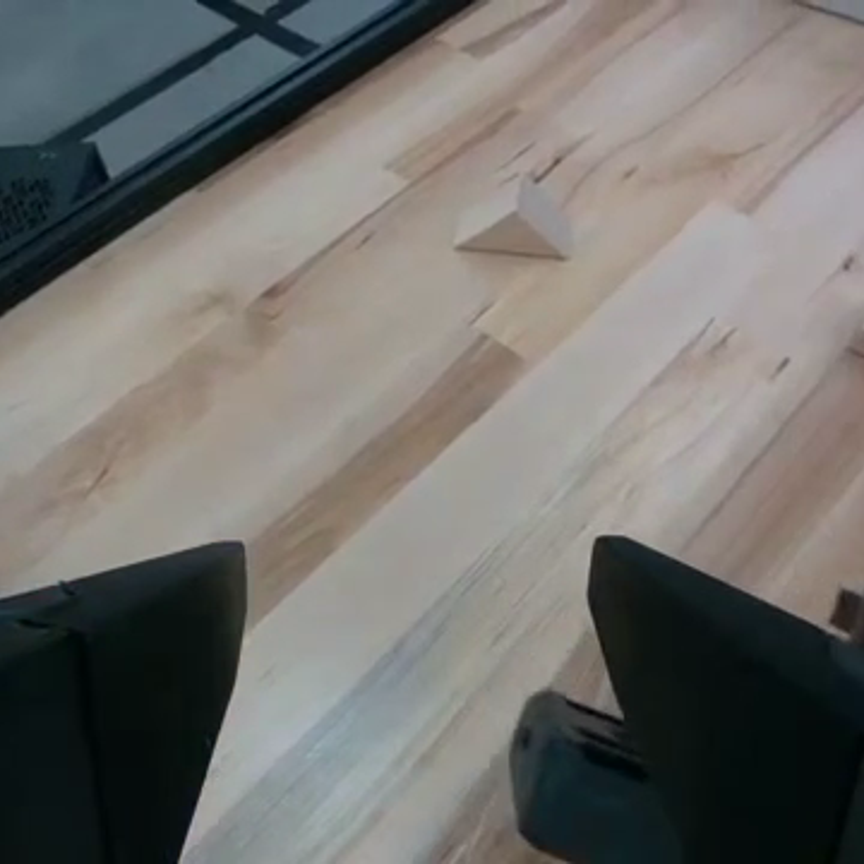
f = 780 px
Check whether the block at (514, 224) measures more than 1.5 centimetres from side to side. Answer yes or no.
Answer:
Yes
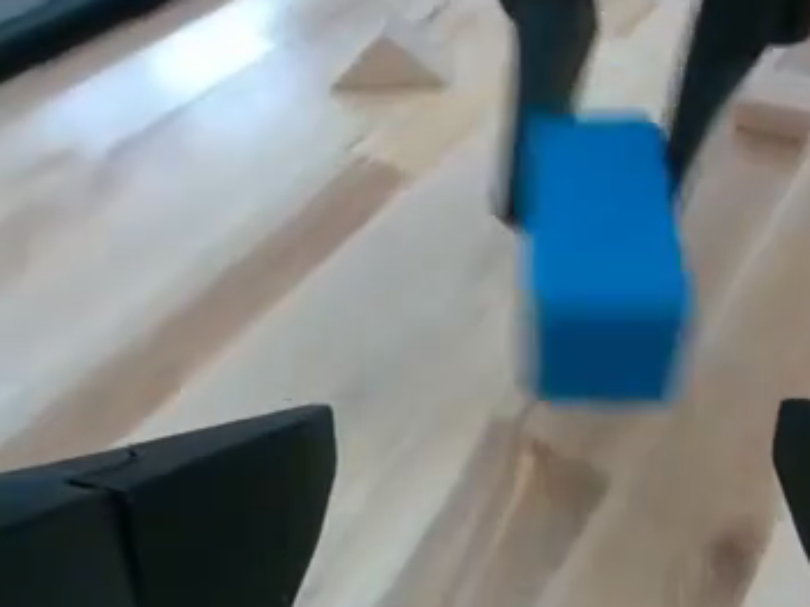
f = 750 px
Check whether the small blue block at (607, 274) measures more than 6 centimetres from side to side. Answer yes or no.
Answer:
No
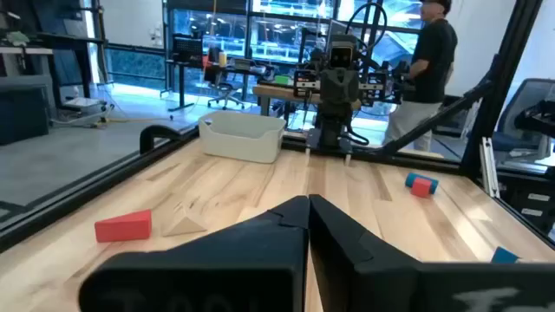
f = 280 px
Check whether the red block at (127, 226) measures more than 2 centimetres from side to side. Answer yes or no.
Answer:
Yes
